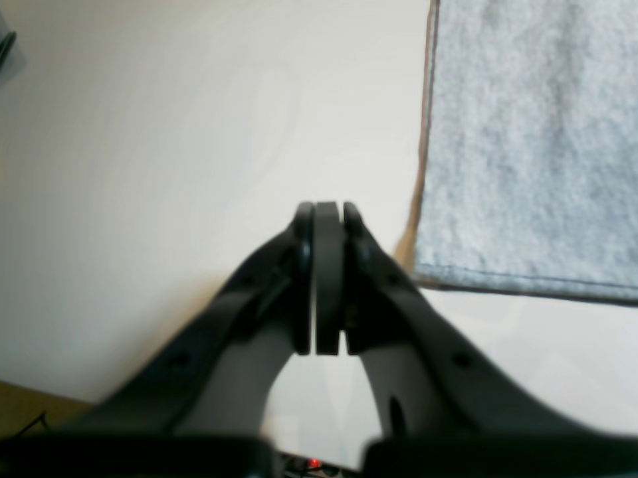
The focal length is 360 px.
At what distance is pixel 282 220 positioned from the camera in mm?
191

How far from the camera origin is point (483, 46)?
0.191 meters

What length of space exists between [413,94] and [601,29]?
93mm

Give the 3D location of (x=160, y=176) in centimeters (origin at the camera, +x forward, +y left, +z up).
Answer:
(23.4, 10.2, 4.0)

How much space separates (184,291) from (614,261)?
196 millimetres

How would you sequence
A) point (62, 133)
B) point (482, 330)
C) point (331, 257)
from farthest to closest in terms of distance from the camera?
point (62, 133), point (482, 330), point (331, 257)

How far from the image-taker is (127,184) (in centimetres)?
24.1

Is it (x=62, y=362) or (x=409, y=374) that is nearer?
(x=409, y=374)

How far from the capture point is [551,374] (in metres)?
0.130

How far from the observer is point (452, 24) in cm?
20.2

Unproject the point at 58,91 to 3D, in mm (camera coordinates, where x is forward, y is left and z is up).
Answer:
(309, 222, 125)

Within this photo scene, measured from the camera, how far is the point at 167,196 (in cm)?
22.5

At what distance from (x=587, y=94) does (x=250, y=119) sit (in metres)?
0.178

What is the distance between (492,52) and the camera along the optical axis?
0.619 feet

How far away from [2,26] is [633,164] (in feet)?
1.884

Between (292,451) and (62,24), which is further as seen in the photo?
(62,24)

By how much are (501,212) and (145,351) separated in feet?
0.612

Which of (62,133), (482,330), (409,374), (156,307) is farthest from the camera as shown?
(62,133)

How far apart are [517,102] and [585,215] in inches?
2.55

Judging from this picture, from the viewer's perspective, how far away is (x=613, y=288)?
133 mm

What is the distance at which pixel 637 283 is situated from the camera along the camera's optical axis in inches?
5.17

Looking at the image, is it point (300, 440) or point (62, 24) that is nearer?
point (300, 440)

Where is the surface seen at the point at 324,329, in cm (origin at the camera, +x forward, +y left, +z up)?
(9.6, -0.1, -2.4)
